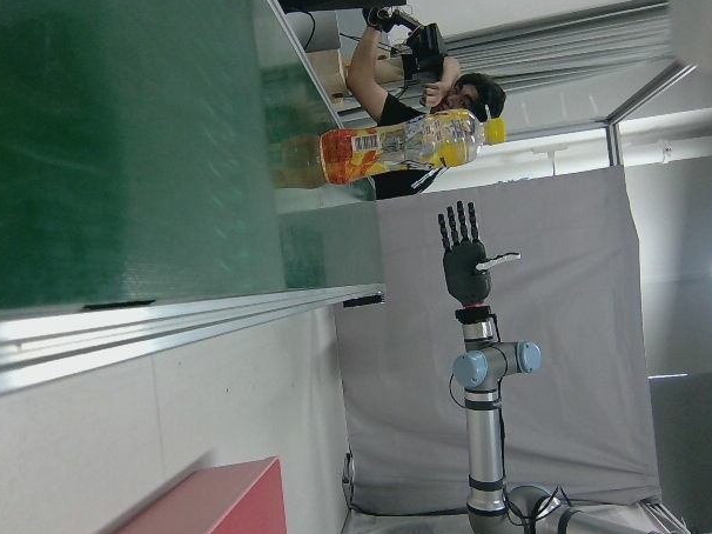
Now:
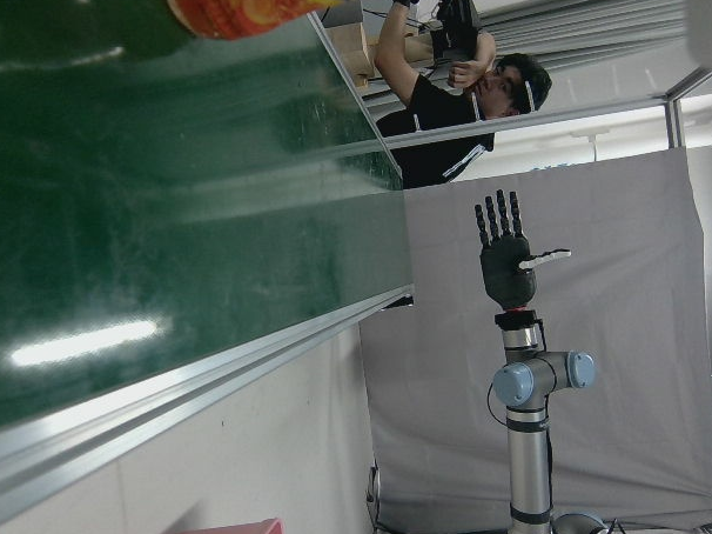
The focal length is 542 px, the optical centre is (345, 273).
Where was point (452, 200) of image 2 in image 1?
[421, 210]
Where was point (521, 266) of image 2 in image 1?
[477, 267]
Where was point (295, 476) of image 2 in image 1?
[282, 446]
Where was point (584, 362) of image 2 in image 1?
[531, 351]
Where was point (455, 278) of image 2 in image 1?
[422, 280]
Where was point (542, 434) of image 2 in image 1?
[495, 412]
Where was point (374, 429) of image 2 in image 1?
[348, 419]
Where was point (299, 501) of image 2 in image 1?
[285, 468]
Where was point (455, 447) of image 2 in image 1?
[422, 434]
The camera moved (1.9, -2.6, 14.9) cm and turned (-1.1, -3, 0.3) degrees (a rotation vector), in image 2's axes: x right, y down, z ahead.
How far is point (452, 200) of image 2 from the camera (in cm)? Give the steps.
Same point in image 1: (421, 210)
Lens distortion: small
Corrected for the turn = (421, 210) rotated by (1.1, 3, -0.3) degrees = (450, 198)
Shift in x = 450 - 452 = -2 px, too small to triangulate
Depth by eye ~ 155.3 cm
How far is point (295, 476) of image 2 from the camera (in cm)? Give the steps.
Same point in image 1: (282, 446)
Lens distortion: small
Corrected for the turn = (282, 446) rotated by (1.1, 3, -0.3) degrees = (312, 434)
Shift in y = 434 - 476 = -42 px
Pixels from centre = 434 - 273 = 161 px
Depth = (focal length * move down - pixels from centre * move ahead) / shift = (542 * (-2.6) - 161 * 14.9) / (-42) = (-1409.2 - 2398.9) / (-42) = -3808.1 / (-42) = 90.7 cm
